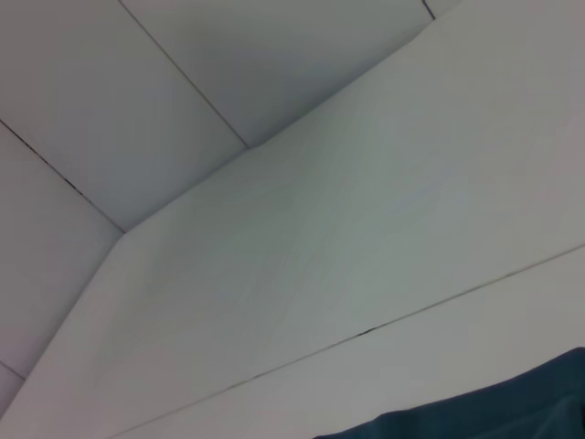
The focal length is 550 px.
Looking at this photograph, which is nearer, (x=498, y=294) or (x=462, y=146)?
(x=498, y=294)

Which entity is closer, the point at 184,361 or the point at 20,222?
the point at 184,361

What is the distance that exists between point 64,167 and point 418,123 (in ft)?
2.675

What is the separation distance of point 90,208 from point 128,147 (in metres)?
0.197

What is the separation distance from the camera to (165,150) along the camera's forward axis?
1.072 metres

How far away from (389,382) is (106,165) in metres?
0.911

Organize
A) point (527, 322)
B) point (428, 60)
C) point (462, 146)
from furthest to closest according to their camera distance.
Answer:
1. point (428, 60)
2. point (462, 146)
3. point (527, 322)

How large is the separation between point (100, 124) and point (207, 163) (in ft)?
0.718

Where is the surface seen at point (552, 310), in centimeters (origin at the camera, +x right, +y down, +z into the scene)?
(14.6, 5.1, 32.0)

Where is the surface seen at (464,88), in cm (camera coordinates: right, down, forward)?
(18.1, -14.4, 60.5)

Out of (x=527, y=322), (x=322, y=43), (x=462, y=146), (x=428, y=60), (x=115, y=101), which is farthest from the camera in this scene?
(x=115, y=101)

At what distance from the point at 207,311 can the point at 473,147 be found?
342 millimetres

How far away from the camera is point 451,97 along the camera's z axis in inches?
24.05

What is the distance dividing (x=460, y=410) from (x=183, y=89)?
0.809m

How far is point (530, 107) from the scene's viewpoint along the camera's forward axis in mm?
489

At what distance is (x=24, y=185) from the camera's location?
1.097 meters

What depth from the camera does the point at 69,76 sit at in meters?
1.019

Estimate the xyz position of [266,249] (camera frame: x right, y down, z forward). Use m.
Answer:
(-0.037, 0.033, 0.654)

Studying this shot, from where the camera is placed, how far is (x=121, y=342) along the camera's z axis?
2.498ft

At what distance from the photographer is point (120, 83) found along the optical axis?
3.301ft

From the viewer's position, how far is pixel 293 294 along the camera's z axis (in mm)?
533

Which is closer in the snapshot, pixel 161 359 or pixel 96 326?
pixel 161 359

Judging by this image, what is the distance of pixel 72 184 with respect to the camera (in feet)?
3.858
